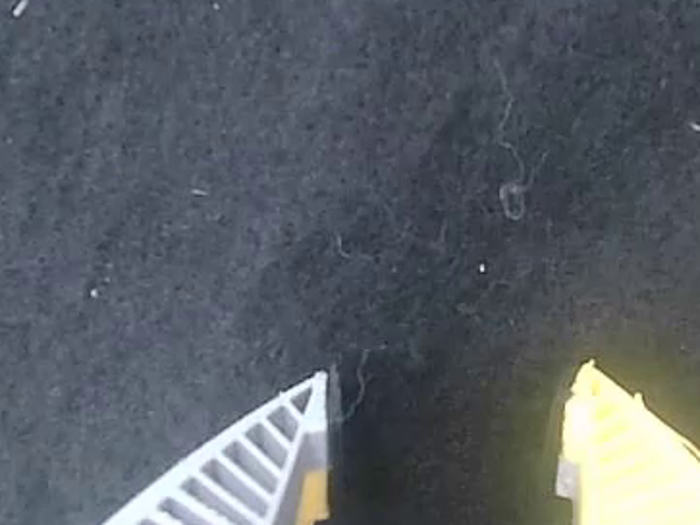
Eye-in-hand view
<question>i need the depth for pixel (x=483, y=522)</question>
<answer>13.4 cm.</answer>
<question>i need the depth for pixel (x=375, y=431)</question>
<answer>13.8 cm.</answer>
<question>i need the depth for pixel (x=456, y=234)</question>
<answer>13.8 cm.</answer>
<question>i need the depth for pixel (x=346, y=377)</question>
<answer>14.0 cm.</answer>
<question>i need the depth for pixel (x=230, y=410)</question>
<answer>14.2 cm.</answer>
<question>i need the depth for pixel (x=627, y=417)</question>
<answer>11.0 cm.</answer>
